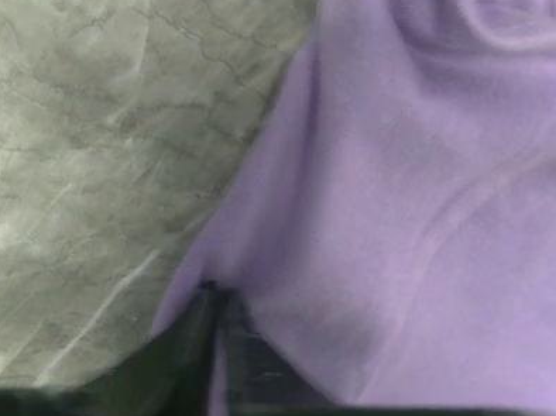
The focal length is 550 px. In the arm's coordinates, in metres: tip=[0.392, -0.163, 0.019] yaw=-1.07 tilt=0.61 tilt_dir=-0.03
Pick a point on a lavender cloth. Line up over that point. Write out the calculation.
Lavender cloth: pixel (450, 224)
Going straight down, the gripper lands at: (212, 290)
Gap right in the image: about 0.069 m
Gap up in the image: about 0.016 m
Image right, in the arm's axes = (cos(yaw), sin(yaw)) = (cos(-1.07), sin(-1.07)) = (0.480, -0.877)
Image up, in the arm's axes = (-sin(yaw), cos(yaw)) = (0.877, 0.480)
Move = gap right * image right + gap up * image up = 0.069 * (0.480, -0.877) + 0.016 * (0.877, 0.480) = (0.047, -0.053) m
New position = tip + move = (0.392, -0.163) + (0.047, -0.053) = (0.439, -0.216) m
Length of the move = sqrt(0.047^2 + (-0.053)^2) = 0.071 m
Lined up before moving (within 0.02 m)? 0.071 >= 0.02, so no
